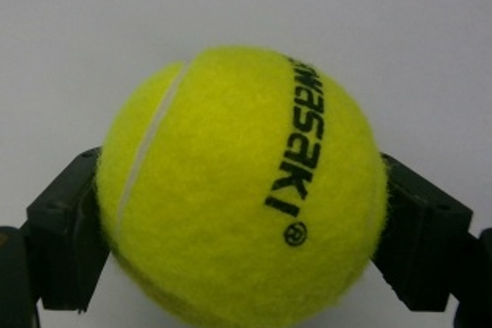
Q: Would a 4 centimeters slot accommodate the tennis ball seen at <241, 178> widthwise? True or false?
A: false
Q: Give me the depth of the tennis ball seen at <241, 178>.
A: The range from the camera to the tennis ball seen at <241, 178> is 6.0 centimeters.
